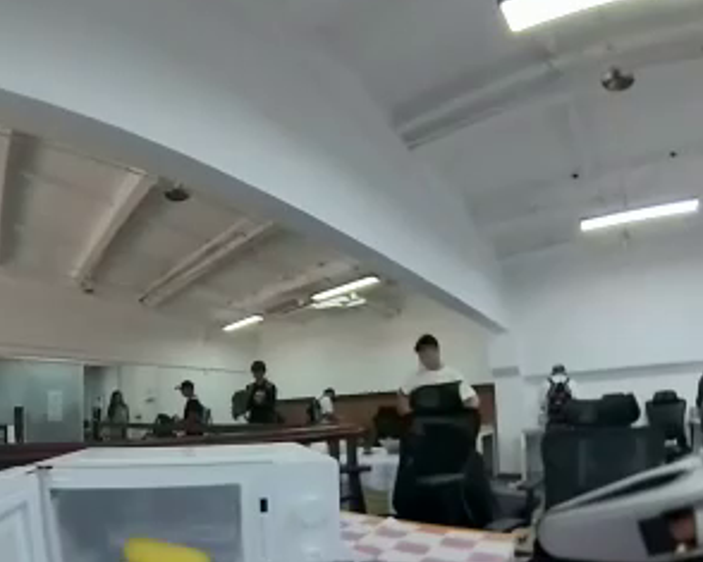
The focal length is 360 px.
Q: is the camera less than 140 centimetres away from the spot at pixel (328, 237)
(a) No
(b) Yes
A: a
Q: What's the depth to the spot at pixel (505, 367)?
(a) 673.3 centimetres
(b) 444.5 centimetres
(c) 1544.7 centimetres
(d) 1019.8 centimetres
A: b
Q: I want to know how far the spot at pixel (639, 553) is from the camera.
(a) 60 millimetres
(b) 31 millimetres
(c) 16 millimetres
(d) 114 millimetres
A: d
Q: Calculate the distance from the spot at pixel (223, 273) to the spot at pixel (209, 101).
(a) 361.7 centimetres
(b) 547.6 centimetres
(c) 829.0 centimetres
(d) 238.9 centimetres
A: a
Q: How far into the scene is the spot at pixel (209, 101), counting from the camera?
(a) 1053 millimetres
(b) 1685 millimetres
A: b
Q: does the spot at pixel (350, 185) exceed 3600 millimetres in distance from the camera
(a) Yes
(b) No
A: b
